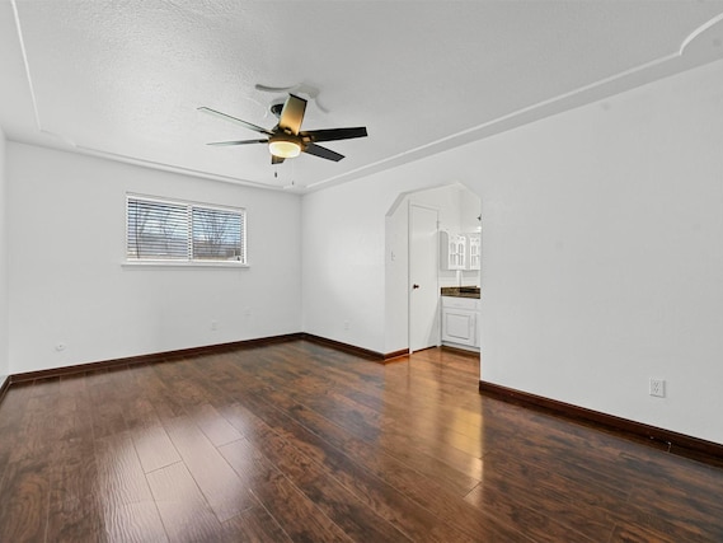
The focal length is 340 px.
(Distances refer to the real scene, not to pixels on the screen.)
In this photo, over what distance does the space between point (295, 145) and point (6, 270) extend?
10.9 feet

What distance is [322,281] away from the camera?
5433 millimetres

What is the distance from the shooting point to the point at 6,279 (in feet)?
10.5

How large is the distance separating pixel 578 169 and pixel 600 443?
6.71 ft

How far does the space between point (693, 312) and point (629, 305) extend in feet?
1.07

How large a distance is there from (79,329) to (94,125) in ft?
7.43

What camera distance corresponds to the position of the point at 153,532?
4.81 ft

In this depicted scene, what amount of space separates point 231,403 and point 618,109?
3.89 m

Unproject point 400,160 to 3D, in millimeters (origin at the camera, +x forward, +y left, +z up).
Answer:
(4042, -459, 1323)

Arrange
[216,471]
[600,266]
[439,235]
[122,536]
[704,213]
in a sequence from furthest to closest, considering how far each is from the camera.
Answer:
[439,235] > [600,266] > [704,213] > [216,471] > [122,536]

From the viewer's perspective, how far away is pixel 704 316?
230cm

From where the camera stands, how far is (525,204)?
10.2 feet

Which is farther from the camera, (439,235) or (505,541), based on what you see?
(439,235)

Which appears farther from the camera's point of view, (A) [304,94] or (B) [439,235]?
(B) [439,235]

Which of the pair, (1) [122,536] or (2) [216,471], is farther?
(2) [216,471]

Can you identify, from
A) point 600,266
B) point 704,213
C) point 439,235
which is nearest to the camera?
point 704,213

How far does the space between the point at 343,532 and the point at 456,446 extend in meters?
1.05

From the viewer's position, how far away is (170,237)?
4436mm

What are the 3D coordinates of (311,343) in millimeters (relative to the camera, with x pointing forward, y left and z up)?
(5304, 804, -1152)

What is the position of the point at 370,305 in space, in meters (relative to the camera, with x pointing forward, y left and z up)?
(4.63, -0.11, -0.47)

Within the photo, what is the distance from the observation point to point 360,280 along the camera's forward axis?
4.79m

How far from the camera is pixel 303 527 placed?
1535mm

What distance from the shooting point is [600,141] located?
2699mm
